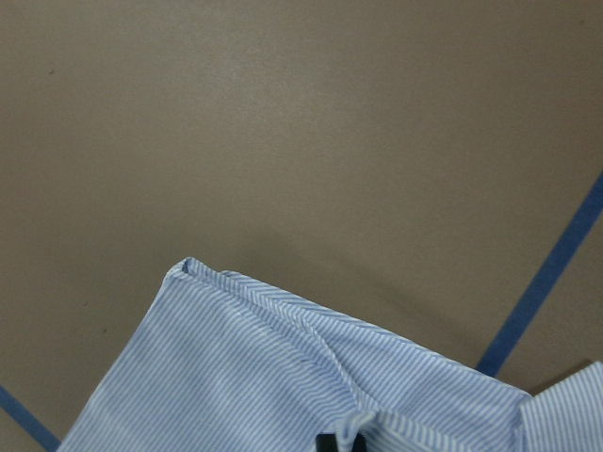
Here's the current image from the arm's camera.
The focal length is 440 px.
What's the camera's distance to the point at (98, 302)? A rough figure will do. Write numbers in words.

two hundred sixty-five millimetres

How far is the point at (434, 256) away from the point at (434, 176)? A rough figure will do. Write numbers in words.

forty-three millimetres

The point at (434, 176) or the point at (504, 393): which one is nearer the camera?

the point at (504, 393)

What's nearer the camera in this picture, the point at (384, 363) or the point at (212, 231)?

the point at (384, 363)

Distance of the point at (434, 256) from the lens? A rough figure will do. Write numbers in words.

two hundred thirty millimetres

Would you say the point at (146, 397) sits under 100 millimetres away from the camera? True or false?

false

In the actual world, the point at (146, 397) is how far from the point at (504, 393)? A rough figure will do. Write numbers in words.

one hundred eighty-nine millimetres

